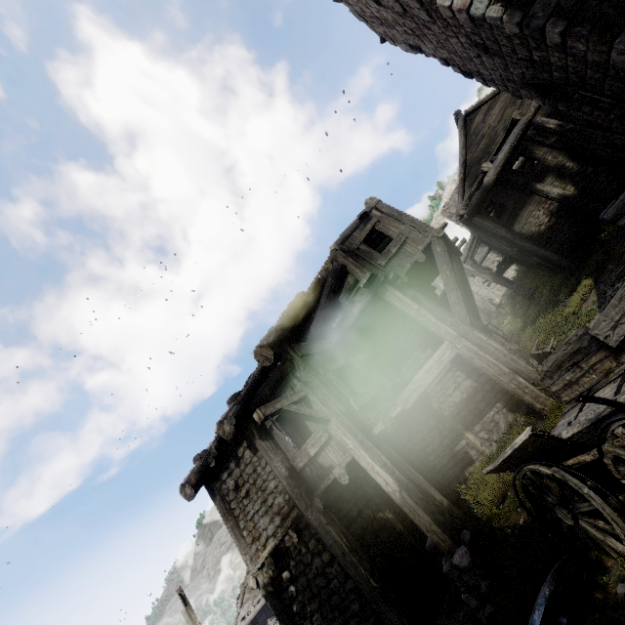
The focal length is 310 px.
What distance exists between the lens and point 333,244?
1173 cm

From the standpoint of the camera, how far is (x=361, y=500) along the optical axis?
8.21 m

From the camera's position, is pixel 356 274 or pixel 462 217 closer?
pixel 356 274

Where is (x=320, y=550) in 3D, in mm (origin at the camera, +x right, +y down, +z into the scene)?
(188, 5377, 7066)

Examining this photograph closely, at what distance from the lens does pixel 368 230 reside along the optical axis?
11812mm

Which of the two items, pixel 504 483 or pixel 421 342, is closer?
pixel 504 483

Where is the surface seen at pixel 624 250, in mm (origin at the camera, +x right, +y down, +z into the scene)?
(9485, -1885, 9500)

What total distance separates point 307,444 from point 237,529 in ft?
11.4

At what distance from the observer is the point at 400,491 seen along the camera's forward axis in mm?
5133

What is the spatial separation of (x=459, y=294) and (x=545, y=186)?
9.68 m

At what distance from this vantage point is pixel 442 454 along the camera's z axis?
407 inches

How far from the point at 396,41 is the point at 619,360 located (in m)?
12.8

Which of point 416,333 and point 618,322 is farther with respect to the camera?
point 416,333

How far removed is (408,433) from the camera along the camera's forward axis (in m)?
10.9

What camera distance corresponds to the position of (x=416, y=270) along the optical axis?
39.1 ft

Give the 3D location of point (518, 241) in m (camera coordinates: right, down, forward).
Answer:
(9.33, -3.21, 14.18)

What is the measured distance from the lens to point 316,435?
7379 millimetres

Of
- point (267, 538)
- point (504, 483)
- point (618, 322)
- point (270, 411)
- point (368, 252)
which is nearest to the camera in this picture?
point (618, 322)

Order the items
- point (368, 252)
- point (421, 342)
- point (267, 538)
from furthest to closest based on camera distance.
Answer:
point (368, 252)
point (421, 342)
point (267, 538)

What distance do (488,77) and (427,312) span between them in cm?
869

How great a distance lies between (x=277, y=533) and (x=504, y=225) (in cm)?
1719

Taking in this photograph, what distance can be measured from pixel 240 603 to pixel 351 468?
39.2 metres

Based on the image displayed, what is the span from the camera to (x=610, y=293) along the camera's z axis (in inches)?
332
